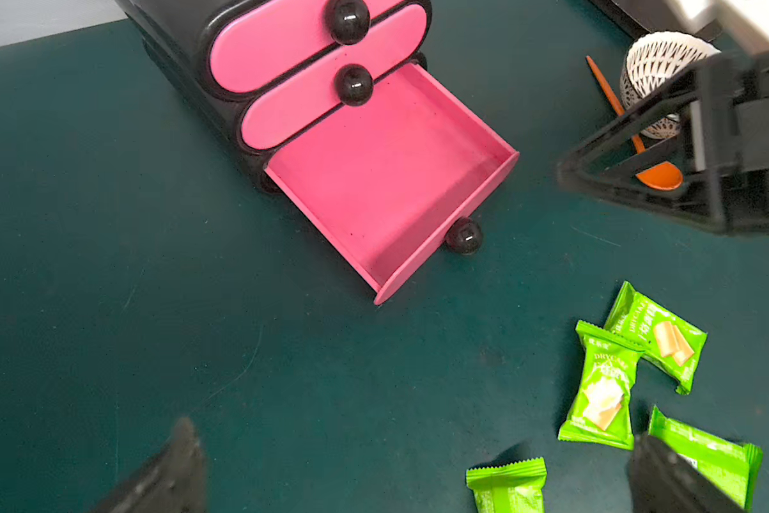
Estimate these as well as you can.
1. In the tool frame, what's the up-or-down component of the offset to the packet at pixel (504, 487) from the tool axis?
down 189 millimetres
2. The distance from the gripper fingertips to the bottom drawer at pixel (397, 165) is what?
about 312 millimetres
3. How far left/right must the TCP travel to sit in line with the packet at pixel (504, 487)?
right 55 millimetres
4. How far away does the packet at pixel (504, 487) sit from the point where this was shot?
about 283 millimetres
